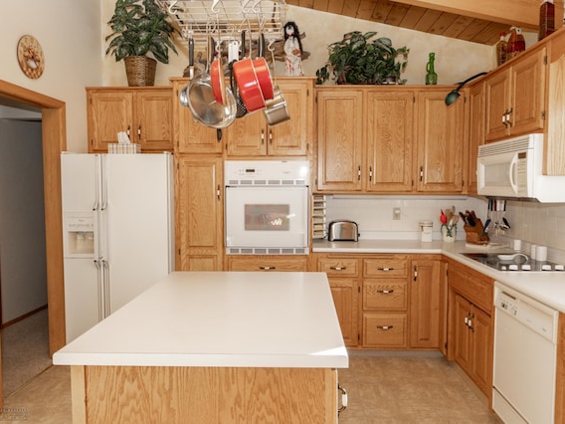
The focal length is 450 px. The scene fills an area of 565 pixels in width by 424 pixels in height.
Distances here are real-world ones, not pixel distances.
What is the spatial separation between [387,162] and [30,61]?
107 inches

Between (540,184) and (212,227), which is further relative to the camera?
(212,227)

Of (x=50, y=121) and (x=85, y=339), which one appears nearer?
(x=85, y=339)

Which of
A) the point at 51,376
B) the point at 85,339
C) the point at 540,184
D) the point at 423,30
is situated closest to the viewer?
the point at 85,339

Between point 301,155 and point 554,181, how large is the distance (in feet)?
5.69

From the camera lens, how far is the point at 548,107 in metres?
2.43

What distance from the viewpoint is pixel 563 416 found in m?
1.90

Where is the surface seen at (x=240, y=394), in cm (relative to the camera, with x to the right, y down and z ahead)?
(-13, 58, 145)

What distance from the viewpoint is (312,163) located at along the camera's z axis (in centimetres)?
366

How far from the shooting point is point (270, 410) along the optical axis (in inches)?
56.8

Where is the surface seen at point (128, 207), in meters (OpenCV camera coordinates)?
(-1.16, -0.03, 3.45)

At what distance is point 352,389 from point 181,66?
3.11m

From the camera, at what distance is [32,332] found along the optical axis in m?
4.29

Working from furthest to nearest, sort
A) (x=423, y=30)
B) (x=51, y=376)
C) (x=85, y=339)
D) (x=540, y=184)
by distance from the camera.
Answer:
1. (x=423, y=30)
2. (x=51, y=376)
3. (x=540, y=184)
4. (x=85, y=339)

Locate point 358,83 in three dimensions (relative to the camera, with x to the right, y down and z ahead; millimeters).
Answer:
(629, -1063, 3732)

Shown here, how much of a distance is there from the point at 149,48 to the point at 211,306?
2740 millimetres

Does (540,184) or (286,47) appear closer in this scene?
(540,184)

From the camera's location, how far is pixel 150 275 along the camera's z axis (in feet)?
11.4

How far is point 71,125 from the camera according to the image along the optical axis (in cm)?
366

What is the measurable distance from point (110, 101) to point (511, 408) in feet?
11.9

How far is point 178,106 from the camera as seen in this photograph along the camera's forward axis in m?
3.57

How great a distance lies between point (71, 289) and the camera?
3542mm

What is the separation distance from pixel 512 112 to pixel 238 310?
2.18 metres
